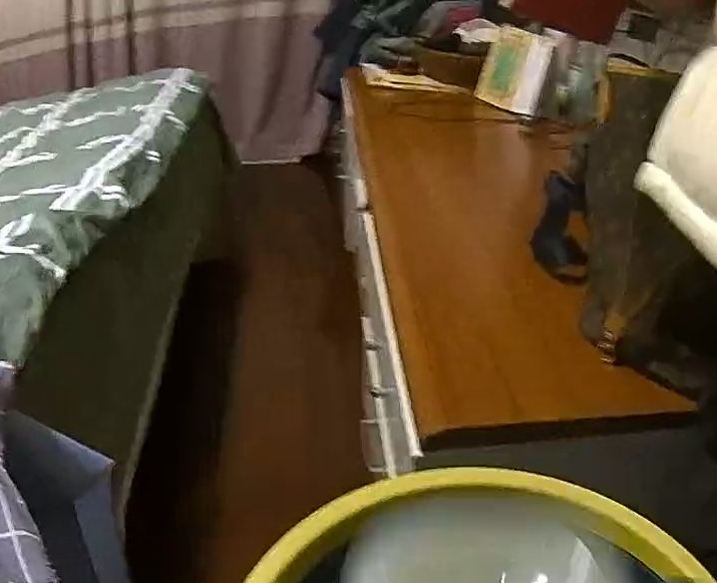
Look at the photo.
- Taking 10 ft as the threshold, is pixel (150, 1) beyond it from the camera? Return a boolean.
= False
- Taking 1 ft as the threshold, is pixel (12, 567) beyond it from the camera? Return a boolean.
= False
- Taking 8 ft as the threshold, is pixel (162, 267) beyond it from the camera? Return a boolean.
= False
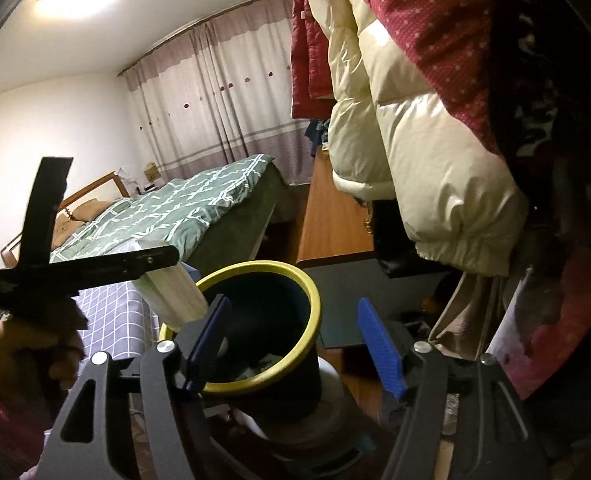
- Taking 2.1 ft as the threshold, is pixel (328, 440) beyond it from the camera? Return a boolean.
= False
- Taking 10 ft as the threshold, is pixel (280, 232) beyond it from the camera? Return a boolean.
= False
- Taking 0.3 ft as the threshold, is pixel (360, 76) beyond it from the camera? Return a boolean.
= True
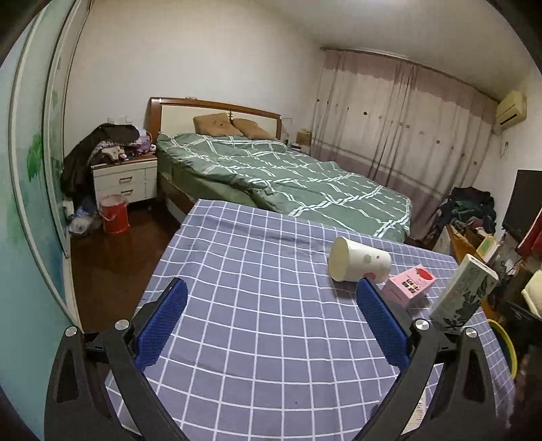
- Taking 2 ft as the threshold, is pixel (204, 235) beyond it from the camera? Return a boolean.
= False
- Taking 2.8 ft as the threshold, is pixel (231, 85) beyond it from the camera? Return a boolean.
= True
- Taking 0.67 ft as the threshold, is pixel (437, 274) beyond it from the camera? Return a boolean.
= True
